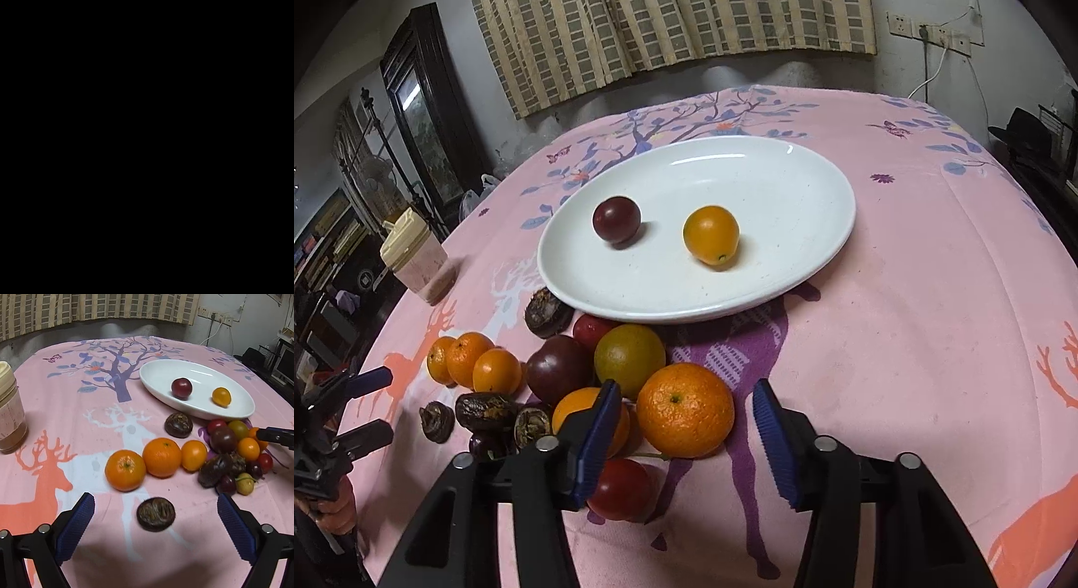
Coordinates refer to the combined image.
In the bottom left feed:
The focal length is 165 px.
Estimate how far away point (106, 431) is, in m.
0.227
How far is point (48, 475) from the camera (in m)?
0.165
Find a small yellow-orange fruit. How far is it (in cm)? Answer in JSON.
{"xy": [221, 397], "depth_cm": 29.8}
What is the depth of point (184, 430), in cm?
23.3
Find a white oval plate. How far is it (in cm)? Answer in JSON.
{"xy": [157, 366], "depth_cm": 36.2}
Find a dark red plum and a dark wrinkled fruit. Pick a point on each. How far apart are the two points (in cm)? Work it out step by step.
Dark red plum: at (182, 388), depth ≈ 27.7 cm
Dark wrinkled fruit: at (156, 514), depth ≈ 14.4 cm
Offset across the image ≈ 17.5 cm
Depth offset = 27.7 - 14.4 = 13.3 cm
Total distance = sqrt(offset across the image^2 + depth offset^2) = sqrt(17.5^2 + 13.3^2) = 22.0 cm
